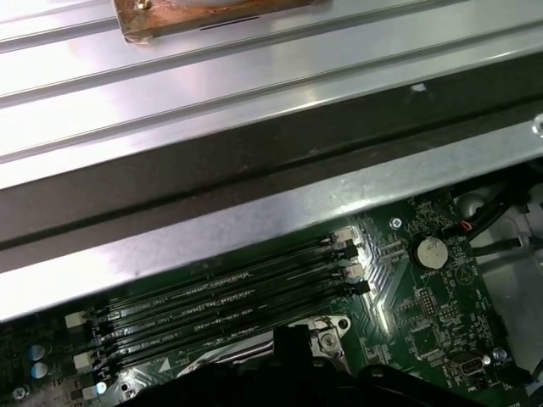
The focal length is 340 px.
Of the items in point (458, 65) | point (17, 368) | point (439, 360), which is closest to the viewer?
point (17, 368)

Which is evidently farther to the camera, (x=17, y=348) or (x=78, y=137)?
(x=78, y=137)

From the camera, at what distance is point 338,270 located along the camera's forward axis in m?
0.198

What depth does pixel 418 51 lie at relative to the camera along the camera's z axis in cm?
25.8

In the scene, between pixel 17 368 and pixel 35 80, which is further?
pixel 35 80

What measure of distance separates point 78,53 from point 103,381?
0.694 feet

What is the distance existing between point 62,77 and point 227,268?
6.84 inches

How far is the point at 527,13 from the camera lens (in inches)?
10.69

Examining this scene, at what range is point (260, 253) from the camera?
19.8 cm

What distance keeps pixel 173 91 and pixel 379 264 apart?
18.0cm

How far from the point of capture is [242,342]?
0.621 ft

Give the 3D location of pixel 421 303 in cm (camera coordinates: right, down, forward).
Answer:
(9.3, 5.9, 20.5)

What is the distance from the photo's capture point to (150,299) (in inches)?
7.44

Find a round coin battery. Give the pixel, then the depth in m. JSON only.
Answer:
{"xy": [431, 252], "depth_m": 0.205}

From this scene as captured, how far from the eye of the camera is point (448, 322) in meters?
0.205

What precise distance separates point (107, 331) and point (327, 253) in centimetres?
12.9

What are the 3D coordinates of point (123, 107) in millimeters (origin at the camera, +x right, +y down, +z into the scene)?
(-100, -69, 228)

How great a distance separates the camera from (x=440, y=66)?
257 mm
